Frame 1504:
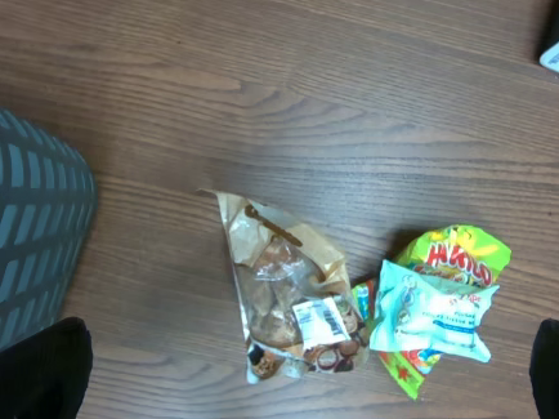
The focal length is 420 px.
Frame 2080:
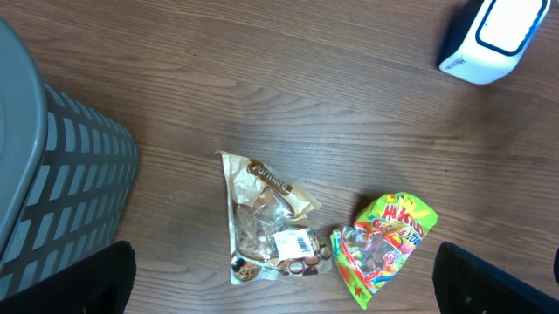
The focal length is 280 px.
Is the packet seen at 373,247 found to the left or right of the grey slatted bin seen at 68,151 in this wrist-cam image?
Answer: Right.
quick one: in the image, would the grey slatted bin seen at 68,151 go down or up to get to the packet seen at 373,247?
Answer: Down.
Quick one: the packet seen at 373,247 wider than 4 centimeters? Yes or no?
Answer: Yes.
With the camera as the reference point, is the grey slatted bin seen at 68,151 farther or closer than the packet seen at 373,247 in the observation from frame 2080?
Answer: Closer.
